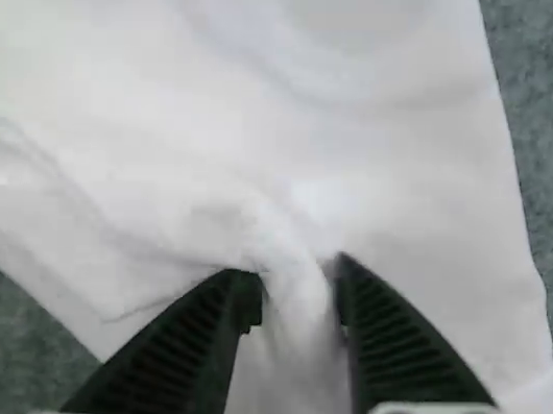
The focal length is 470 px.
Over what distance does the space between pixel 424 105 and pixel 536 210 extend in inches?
2.36

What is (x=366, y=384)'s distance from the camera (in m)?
0.087

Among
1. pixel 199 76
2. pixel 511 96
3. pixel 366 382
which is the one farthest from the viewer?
pixel 511 96

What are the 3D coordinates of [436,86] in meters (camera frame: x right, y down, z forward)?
(0.043, -0.032, 0.126)

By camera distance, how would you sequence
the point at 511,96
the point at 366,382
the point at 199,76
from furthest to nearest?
the point at 511,96 > the point at 199,76 > the point at 366,382

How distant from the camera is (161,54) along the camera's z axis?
11.1cm

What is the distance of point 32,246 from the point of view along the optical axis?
0.377 feet

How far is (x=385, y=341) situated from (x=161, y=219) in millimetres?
60

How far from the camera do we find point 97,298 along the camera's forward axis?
0.399ft

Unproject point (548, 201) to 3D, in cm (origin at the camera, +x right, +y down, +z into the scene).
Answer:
(8.9, -0.2, 15.4)

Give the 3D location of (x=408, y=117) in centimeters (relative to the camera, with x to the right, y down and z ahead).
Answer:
(3.6, -2.4, 12.7)

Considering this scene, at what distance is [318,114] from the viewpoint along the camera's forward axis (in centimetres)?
12.2

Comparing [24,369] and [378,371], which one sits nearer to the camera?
[378,371]

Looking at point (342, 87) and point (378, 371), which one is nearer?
point (378, 371)

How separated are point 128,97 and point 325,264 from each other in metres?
0.066

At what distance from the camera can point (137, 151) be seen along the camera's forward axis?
114mm

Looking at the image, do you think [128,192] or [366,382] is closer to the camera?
[366,382]

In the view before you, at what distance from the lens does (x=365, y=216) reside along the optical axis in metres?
0.130

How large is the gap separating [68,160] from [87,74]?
2.0 cm

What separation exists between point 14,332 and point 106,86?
0.234 ft

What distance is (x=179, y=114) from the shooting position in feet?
0.376

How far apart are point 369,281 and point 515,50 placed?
0.077 meters

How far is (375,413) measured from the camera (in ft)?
0.251
